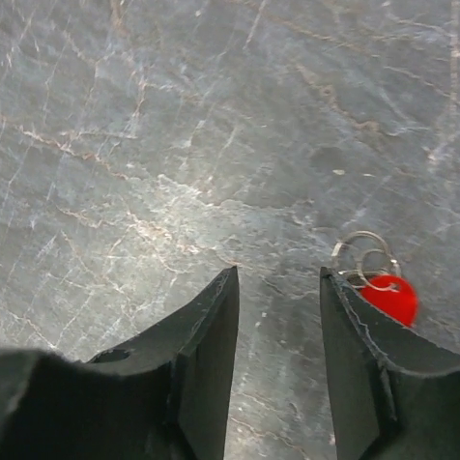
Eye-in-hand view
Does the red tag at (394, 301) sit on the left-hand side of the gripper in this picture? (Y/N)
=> N
